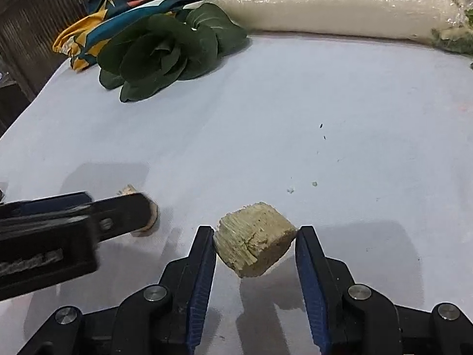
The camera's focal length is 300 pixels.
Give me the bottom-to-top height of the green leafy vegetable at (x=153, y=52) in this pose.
~0.063 m
